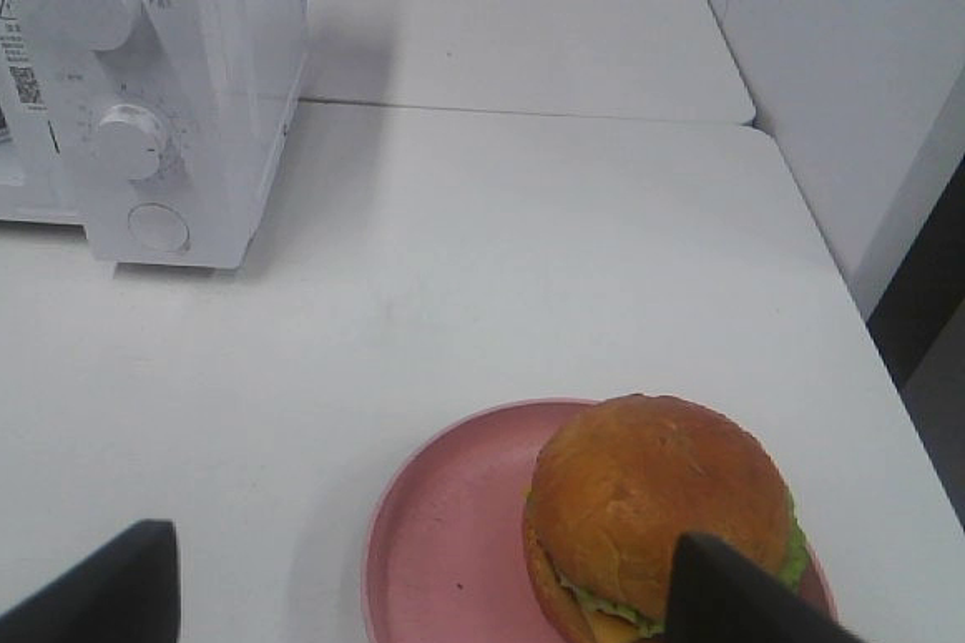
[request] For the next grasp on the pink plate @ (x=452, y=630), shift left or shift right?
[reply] Right
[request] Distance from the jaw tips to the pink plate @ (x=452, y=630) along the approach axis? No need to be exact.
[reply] Approx. 8 in
